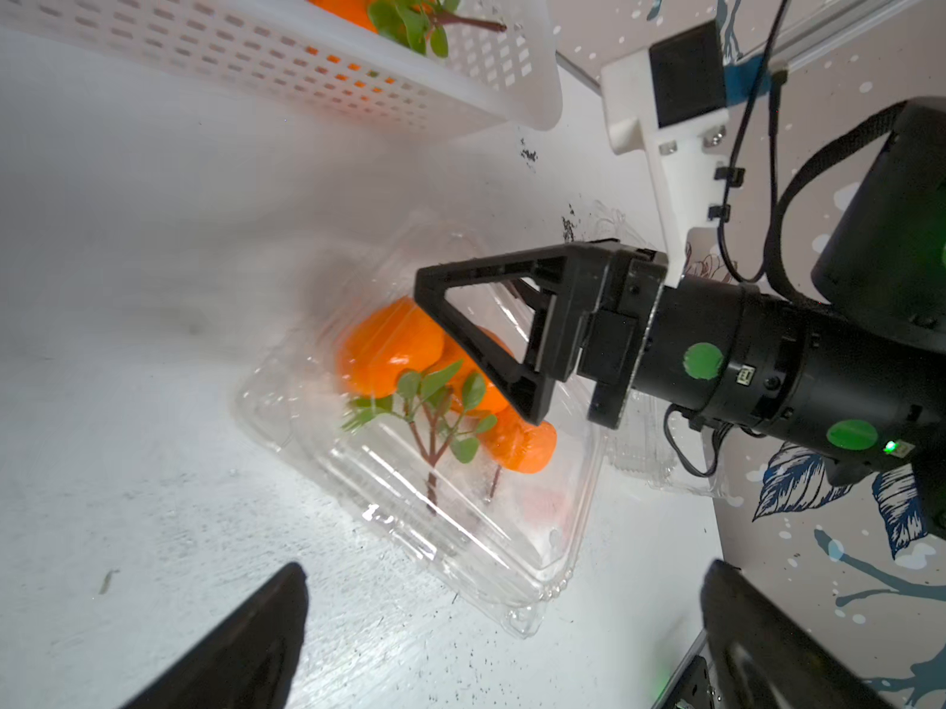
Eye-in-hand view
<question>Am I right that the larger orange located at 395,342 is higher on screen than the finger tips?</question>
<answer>Yes</answer>
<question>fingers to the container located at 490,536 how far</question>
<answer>23.4 cm</answer>
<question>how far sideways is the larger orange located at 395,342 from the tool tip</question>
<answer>Left 6.0 cm</answer>
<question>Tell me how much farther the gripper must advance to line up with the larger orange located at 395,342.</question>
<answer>14.1 cm</answer>
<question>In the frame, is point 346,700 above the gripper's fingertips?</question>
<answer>No</answer>
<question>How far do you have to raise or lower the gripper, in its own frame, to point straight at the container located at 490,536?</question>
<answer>Down 17.4 cm</answer>
